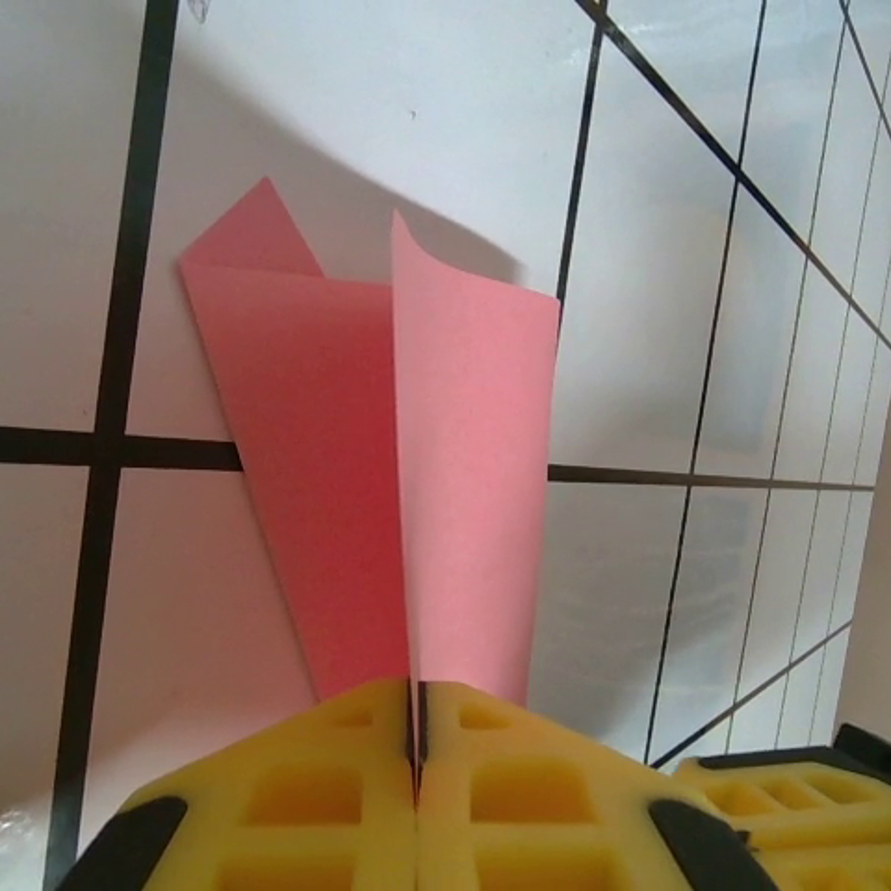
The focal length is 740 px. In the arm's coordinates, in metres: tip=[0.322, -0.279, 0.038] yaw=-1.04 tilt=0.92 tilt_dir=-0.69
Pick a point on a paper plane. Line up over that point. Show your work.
Paper plane: at (429, 483)
Going straight down, the gripper lands at: (269, 652)
Gap right in the image ~ 0.035 m
Gap up in the image ~ 0.020 m
Image right, in the arm's axes = (cos(yaw), sin(yaw)) = (cos(-1.04), sin(-1.04)) = (0.506, -0.862)
Image up, in the arm's axes = (-sin(yaw), cos(yaw)) = (0.862, 0.506)
Move = gap right * image right + gap up * image up = 0.035 * (0.506, -0.862) + 0.020 * (0.862, 0.506) = (0.035, -0.020) m
Goal = tip + move = (0.322, -0.279) + (0.035, -0.020) = (0.357, -0.299) m
Length of the move = sqrt(0.035**2 + (-0.020)**2) = 0.040 m
Lined up before moving (within 0.02 m)? 0.040 >= 0.02, so no
